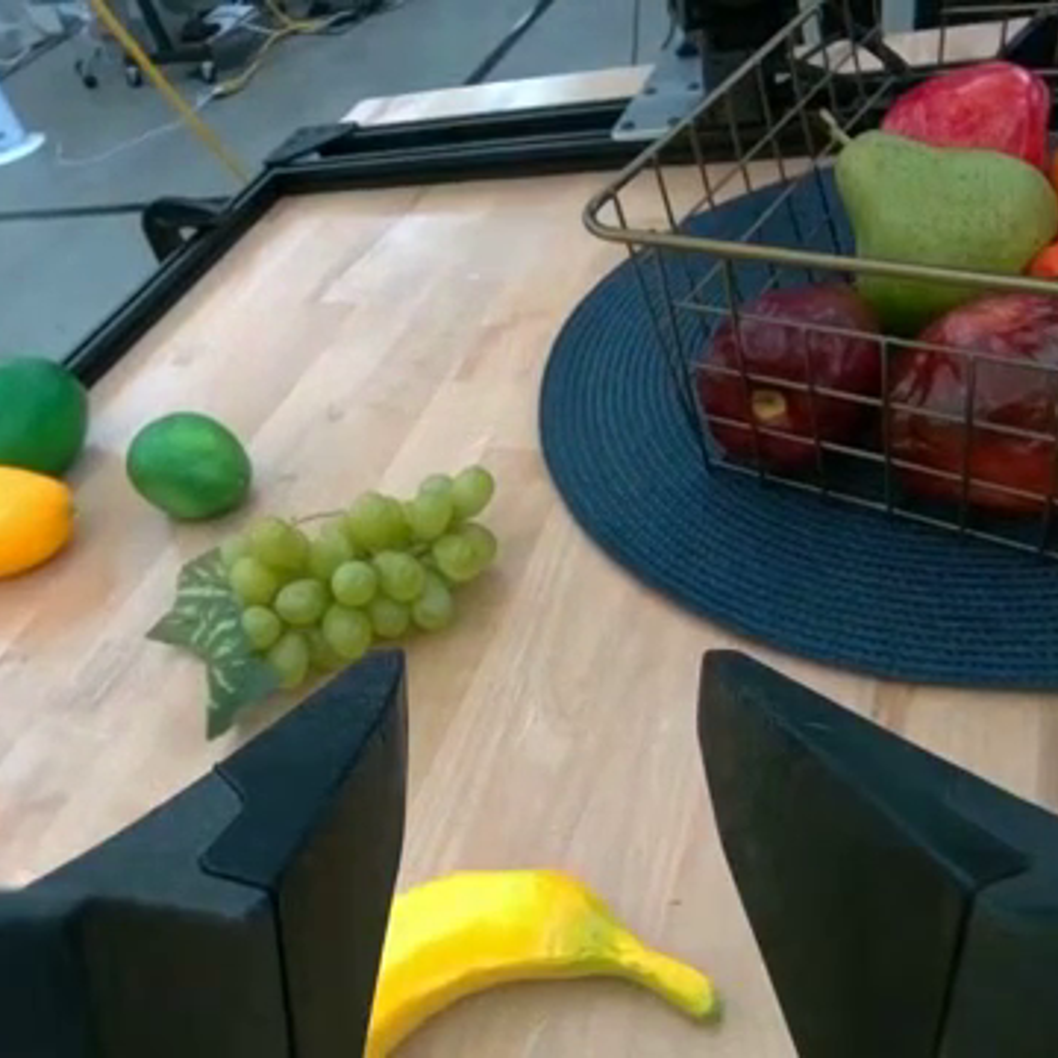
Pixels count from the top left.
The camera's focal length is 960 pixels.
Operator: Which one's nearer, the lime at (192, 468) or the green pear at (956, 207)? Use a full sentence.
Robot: Of the lime at (192, 468) and the green pear at (956, 207), the camera is closer to the green pear.
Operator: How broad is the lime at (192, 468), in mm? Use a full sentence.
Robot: In reality, the lime at (192, 468) is 58 mm wide.
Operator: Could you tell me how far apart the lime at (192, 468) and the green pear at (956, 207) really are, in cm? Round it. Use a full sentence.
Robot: From the lime at (192, 468) to the green pear at (956, 207) it is 33 cm.
